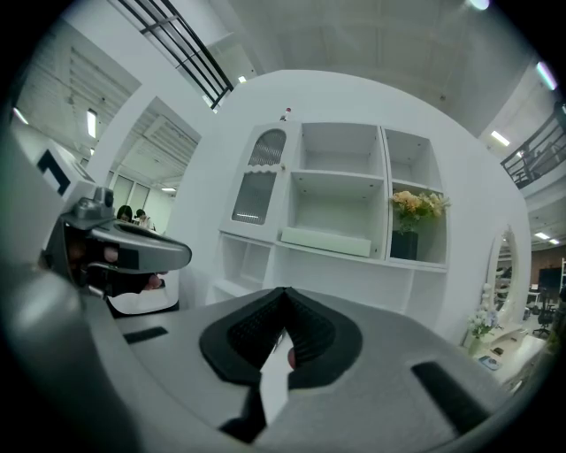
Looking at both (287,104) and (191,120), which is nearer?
(287,104)

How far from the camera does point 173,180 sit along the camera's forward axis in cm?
292.0

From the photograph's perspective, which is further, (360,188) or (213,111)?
(213,111)

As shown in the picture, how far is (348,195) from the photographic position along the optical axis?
64.5 cm

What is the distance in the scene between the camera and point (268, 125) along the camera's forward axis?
0.67m

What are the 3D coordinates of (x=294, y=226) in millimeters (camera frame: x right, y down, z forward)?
(57, 21, 744)

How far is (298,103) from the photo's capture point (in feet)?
3.26

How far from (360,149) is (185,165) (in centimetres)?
303.9

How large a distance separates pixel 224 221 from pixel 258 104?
4.674 feet

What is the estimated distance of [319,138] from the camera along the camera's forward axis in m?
0.68

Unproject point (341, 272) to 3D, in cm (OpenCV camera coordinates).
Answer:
(29.2, 25.0, 63.0)

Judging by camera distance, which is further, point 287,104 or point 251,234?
point 287,104

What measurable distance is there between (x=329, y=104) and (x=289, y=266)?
1.31 meters

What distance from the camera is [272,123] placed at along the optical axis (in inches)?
25.94

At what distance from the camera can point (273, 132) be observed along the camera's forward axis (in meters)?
0.64

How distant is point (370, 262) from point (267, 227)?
1.306 ft

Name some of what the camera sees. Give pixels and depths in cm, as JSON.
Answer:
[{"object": "flat box", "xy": [326, 241], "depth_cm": 44.8}]

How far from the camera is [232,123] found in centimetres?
122.1
